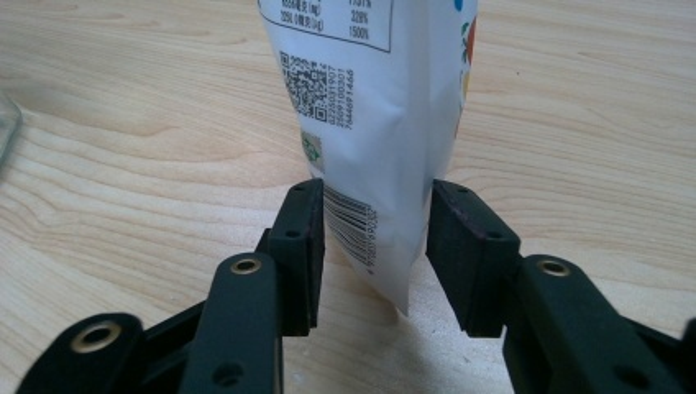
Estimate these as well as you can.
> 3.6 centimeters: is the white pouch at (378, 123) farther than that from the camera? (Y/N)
Y
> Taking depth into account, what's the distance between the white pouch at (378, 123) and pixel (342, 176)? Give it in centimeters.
Close to 2.0 centimeters.
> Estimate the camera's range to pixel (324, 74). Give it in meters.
Looks like 0.086 meters.
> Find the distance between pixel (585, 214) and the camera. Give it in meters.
Pixel (585, 214) sits about 0.150 meters away.
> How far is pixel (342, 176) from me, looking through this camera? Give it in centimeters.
Close to 9.7 centimeters.
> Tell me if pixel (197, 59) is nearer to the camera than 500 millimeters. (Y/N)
Y
